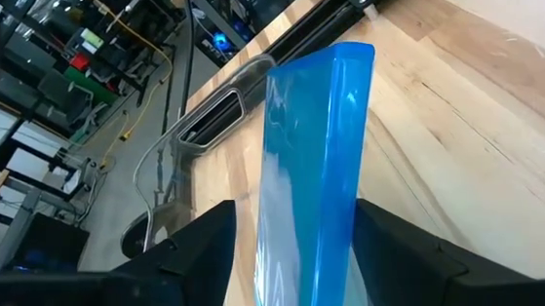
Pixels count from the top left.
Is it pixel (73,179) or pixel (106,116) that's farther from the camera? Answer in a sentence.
Pixel (106,116) lies farther out.

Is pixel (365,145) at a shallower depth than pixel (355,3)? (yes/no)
Yes.

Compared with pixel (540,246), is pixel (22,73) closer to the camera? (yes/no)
No.

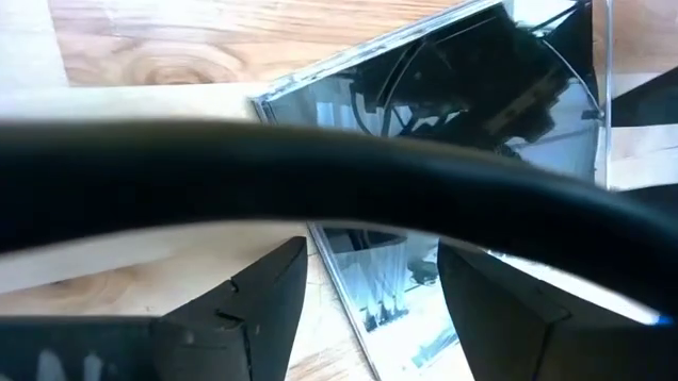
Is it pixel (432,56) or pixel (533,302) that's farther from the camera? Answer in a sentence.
Pixel (432,56) lies farther out.

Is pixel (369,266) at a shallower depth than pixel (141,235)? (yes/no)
No.

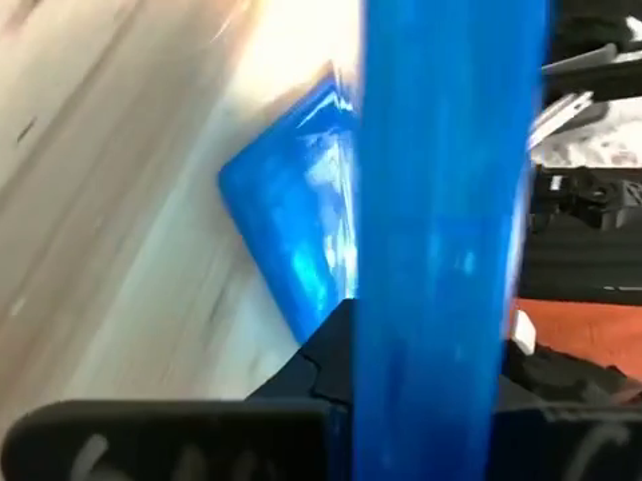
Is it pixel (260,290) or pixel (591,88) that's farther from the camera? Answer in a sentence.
Pixel (591,88) lies farther out.

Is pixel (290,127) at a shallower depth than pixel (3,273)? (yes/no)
No.

